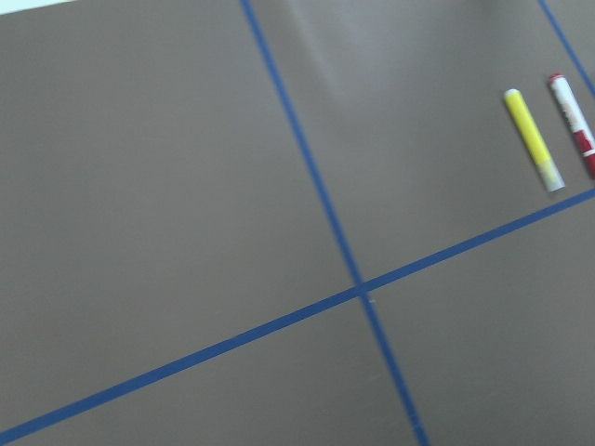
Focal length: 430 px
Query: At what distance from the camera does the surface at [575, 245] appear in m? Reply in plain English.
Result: Close to 0.50 m.
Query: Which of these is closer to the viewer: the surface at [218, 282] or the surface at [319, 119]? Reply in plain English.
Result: The nearer one is the surface at [218, 282].
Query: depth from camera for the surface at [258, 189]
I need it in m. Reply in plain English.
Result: Maybe 0.44 m.
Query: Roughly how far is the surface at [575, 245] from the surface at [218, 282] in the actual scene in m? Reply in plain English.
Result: 0.41 m
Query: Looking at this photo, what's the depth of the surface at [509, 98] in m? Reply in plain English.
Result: It's 0.52 m away.
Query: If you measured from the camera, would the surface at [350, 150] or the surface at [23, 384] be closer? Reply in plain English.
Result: The surface at [23, 384], by the look of it.
